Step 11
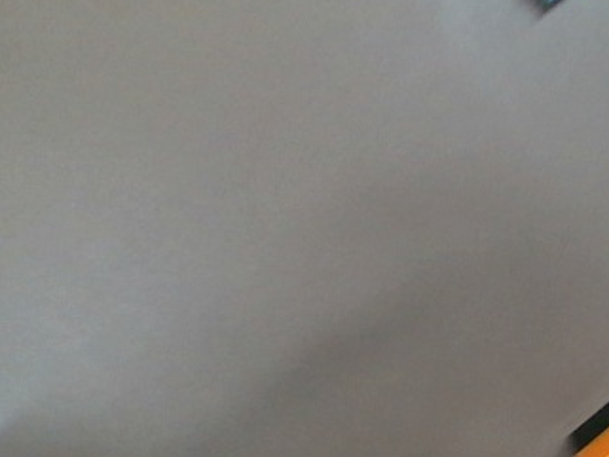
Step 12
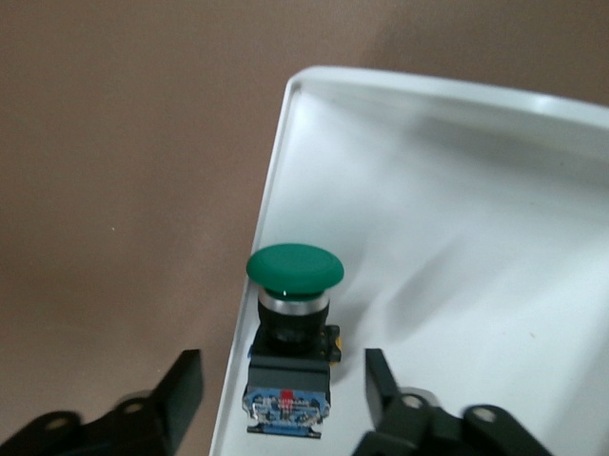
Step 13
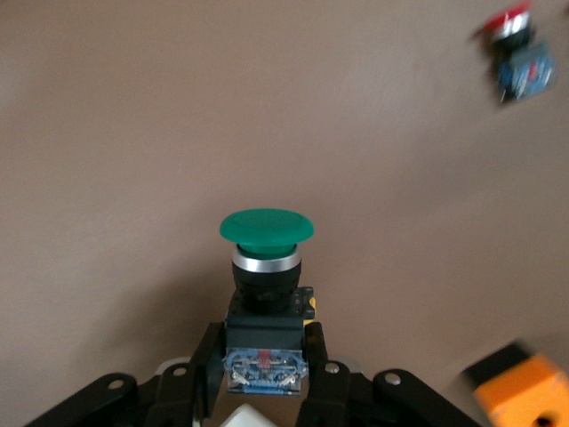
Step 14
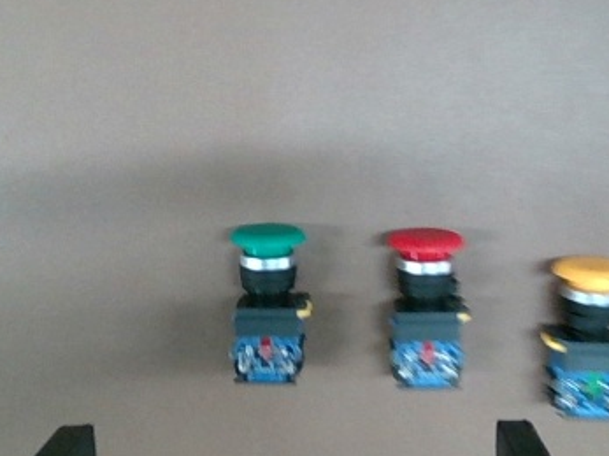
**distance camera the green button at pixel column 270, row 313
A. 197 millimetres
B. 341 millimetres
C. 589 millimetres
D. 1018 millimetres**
B. 341 millimetres

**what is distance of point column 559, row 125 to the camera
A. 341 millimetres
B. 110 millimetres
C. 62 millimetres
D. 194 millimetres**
A. 341 millimetres

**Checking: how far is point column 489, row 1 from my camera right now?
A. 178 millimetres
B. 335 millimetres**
B. 335 millimetres

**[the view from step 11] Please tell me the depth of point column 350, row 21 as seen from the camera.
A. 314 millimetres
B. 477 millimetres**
B. 477 millimetres

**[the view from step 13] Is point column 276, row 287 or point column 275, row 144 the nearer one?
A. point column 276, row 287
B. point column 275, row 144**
A. point column 276, row 287

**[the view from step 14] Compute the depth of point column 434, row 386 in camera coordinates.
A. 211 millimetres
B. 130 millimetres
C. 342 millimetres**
C. 342 millimetres

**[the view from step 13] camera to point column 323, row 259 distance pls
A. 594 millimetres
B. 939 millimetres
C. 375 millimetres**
C. 375 millimetres

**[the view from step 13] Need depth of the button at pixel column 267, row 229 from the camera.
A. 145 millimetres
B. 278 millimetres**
A. 145 millimetres

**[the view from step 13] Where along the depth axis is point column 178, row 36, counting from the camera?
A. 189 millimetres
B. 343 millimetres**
B. 343 millimetres

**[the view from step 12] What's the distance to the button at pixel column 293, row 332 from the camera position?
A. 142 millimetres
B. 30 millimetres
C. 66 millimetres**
A. 142 millimetres

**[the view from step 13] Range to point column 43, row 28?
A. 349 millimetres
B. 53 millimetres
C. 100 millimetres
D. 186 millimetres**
A. 349 millimetres

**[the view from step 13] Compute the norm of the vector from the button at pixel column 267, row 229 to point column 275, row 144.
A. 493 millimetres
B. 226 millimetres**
B. 226 millimetres

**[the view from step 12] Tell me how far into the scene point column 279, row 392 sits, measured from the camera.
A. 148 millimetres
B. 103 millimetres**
A. 148 millimetres

